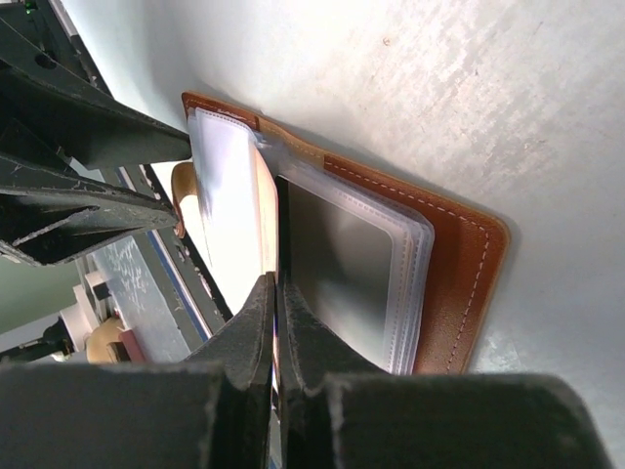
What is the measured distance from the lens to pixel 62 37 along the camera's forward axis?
353 millimetres

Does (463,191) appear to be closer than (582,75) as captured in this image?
No

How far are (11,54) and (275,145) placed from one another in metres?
0.136

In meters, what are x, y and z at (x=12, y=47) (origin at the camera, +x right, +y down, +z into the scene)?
(-0.137, -0.086, 0.181)

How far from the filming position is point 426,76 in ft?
0.332

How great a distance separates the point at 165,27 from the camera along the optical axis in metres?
0.200

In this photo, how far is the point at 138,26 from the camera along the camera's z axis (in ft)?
0.741

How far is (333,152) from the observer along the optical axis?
0.445ft

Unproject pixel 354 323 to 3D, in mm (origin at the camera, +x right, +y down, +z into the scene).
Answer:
(15, 32, 153)

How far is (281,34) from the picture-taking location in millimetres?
135

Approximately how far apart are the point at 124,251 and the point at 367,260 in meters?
0.416

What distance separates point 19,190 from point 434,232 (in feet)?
0.531

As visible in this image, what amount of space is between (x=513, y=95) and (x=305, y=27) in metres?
0.067

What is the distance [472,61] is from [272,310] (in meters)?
0.073

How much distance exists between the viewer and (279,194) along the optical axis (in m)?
0.155

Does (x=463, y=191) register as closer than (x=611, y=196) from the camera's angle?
No

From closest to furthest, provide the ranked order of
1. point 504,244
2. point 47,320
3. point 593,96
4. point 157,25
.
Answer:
point 593,96
point 504,244
point 157,25
point 47,320

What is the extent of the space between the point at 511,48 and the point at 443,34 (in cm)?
1.6

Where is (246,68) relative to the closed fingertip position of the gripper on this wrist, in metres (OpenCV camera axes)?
(-0.012, -0.080, 0.009)

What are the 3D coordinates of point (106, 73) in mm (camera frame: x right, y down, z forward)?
(-155, -121, 305)

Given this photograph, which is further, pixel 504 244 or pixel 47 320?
pixel 47 320

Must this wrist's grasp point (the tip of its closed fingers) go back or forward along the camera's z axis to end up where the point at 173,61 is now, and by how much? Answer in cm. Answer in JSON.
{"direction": "forward", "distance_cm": 5.7}

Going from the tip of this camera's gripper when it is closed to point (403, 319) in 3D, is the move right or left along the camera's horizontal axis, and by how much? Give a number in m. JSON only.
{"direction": "right", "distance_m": 0.040}

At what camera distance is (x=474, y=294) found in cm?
11.0

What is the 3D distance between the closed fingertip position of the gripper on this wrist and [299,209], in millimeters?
28

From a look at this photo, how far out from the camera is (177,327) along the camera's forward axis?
1.270ft

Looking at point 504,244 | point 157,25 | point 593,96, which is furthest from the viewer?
point 157,25
